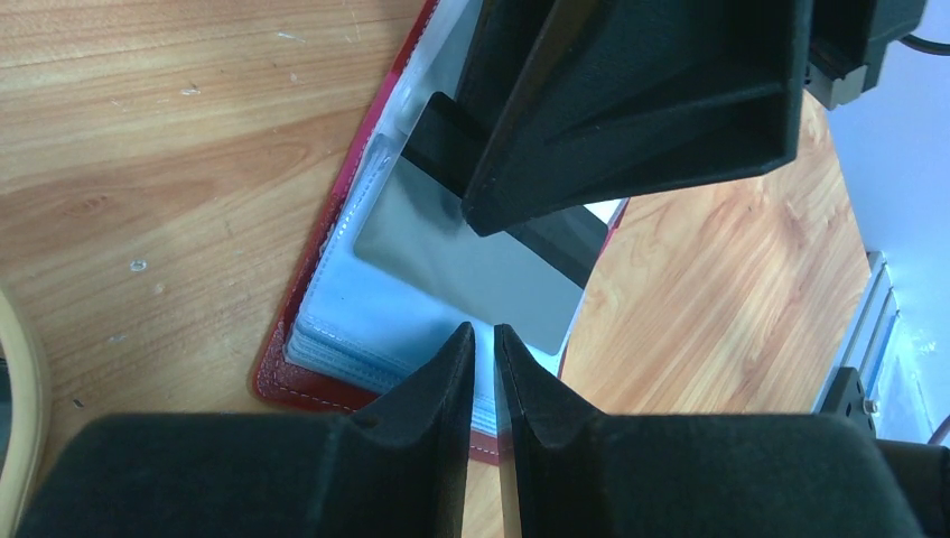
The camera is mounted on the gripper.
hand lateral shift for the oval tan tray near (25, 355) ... Left 9 centimetres
